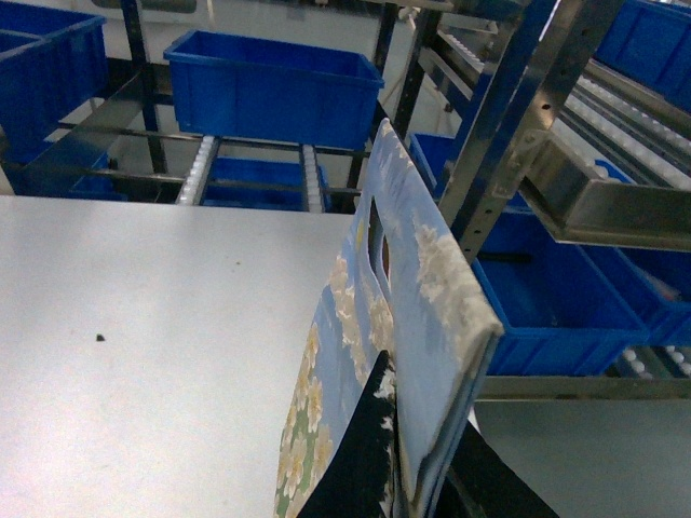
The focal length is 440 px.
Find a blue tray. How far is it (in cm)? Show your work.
Position in the image: (239, 86)
Opposite edges: (172, 78), (374, 104)
Span in pixels = √((374 - 172)² + (104 - 78)²) = 204 px
Actual span ≈ 43.4 cm
Distance = focal length × actual span / span in pixels = 440 × 43.4 / 204 = 93.6 cm
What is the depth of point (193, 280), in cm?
55.0
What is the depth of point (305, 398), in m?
0.194
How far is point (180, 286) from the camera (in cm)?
54.0
